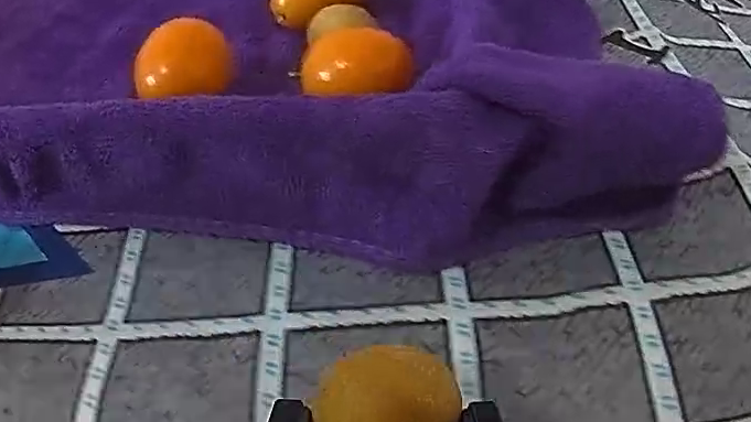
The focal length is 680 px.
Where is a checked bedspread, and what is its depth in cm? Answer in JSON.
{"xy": [594, 292], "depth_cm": 15.6}
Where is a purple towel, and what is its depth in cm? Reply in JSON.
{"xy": [105, 159], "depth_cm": 16.7}
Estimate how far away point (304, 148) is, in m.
0.158
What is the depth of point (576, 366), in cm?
14.3
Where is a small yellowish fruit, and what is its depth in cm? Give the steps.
Position in the image: (386, 415)
Edge pixels: (312, 419), (459, 419)
Span in pixels = 459 - 312 = 147 px
Actual span: about 2.4 cm
Depth = focal length * actual span / span in pixels = 680 * 2.4 / 147 = 11.1 cm
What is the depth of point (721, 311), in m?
0.146
